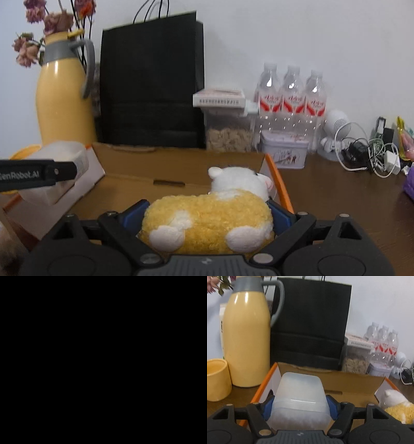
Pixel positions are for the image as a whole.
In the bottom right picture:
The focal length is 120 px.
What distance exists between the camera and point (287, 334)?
1.294ft

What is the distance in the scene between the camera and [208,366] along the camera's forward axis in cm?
23.6

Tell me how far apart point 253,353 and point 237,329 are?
73mm

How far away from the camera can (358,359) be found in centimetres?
40.8

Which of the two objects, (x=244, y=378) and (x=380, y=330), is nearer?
(x=244, y=378)

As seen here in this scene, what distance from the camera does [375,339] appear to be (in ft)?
1.53

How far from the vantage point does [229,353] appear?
0.822ft

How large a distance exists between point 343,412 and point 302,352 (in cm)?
34.1

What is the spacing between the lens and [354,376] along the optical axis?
0.32 meters

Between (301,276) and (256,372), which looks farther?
(301,276)

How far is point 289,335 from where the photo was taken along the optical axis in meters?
0.40

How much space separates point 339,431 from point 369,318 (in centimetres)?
53.7

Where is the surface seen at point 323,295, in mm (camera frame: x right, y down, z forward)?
(45, -208, 349)

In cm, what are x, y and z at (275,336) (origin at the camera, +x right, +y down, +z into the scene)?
(-11.9, -8.1, 39.5)

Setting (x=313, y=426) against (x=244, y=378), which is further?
(x=244, y=378)

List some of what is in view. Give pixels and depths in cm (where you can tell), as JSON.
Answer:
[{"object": "cardboard box", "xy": [350, 379], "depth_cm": 32.1}, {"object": "yellow jug", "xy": [246, 336], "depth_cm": 24.7}, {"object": "translucent plastic box", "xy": [300, 402]}]

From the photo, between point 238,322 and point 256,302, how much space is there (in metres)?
0.06

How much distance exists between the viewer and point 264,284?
248 millimetres
